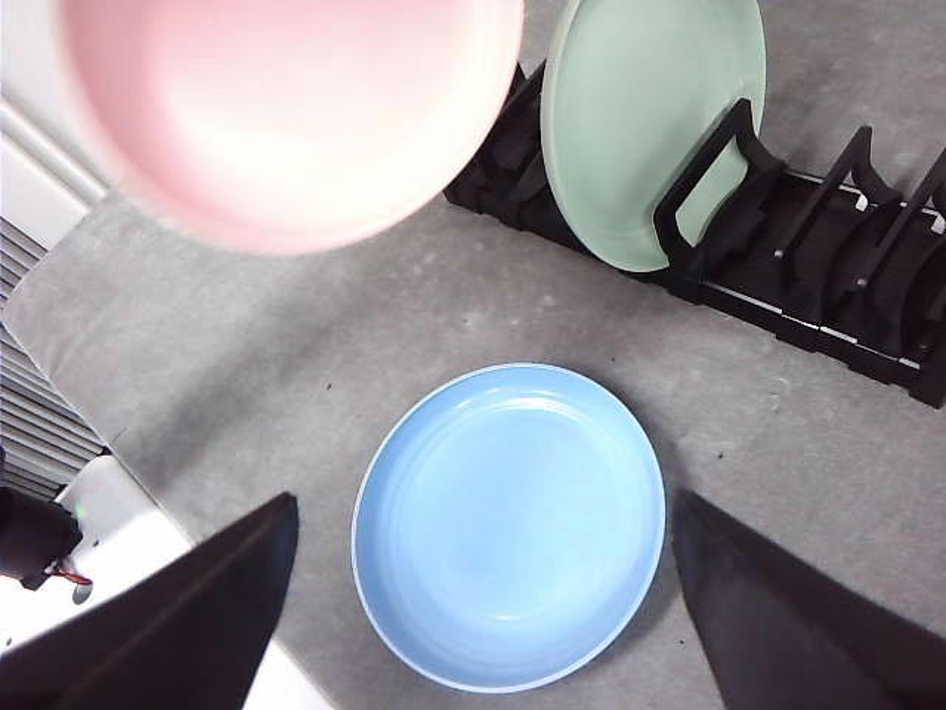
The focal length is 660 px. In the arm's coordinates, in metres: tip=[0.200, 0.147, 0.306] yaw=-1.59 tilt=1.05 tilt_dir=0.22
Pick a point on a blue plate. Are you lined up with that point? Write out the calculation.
Blue plate: pixel (512, 524)
Where the gripper would land, going straight down: below the image
Offset right in the image: about -0.089 m
Offset up in the image: about 0.107 m
Image right, in the arm's axes = (cos(yaw), sin(yaw)) = (cos(-1.59), sin(-1.59)) = (-0.019, -1.000)
Image up, in the arm's axes = (-sin(yaw), cos(yaw)) = (1.000, -0.019)
Move = offset right * image right + offset up * image up = -0.089 * (-0.019, -1.000) + 0.107 * (1.000, -0.019) = (0.109, 0.087) m
Target = tip + move = (0.200, 0.147) + (0.109, 0.087) = (0.309, 0.234) m
Length of the move = sqrt(0.109^2 + 0.087^2) = 0.139 m
Lined up (within 0.02 m)? 0.139 >= 0.02, so no
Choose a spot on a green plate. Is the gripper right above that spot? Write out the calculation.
Green plate: pixel (652, 120)
Where the gripper would land, going straight down: below the image
Offset right in the image: about 0.044 m
Offset up in the image: about 0.330 m
Image right, in the arm's axes = (cos(yaw), sin(yaw)) = (cos(-1.59), sin(-1.59)) = (-0.019, -1.000)
Image up, in the arm's axes = (-sin(yaw), cos(yaw)) = (1.000, -0.019)
Move = offset right * image right + offset up * image up = 0.044 * (-0.019, -1.000) + 0.330 * (1.000, -0.019) = (0.329, -0.050) m
Target = tip + move = (0.200, 0.147) + (0.329, -0.050) = (0.529, 0.097) m
Length of the move = sqrt(0.329^2 + (-0.050)^2) = 0.333 m
Lined up (within 0.02 m)? 0.333 >= 0.02, so no
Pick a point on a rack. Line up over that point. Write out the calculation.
Rack: pixel (829, 281)
Where the gripper would land, going straight down: below the image
Offset right in the image: about 0.122 m
Offset up in the image: about 0.225 m
Image right, in the arm's axes = (cos(yaw), sin(yaw)) = (cos(-1.59), sin(-1.59)) = (-0.019, -1.000)
Image up, in the arm's axes = (-sin(yaw), cos(yaw)) = (1.000, -0.019)
Move = offset right * image right + offset up * image up = 0.122 * (-0.019, -1.000) + 0.225 * (1.000, -0.019) = (0.223, -0.126) m
Target = tip + move = (0.200, 0.147) + (0.223, -0.126) = (0.423, 0.021) m
Length of the move = sqrt(0.223^2 + (-0.126)^2) = 0.256 m
Lined up already (within 0.02 m)? 0.256 >= 0.02, so no
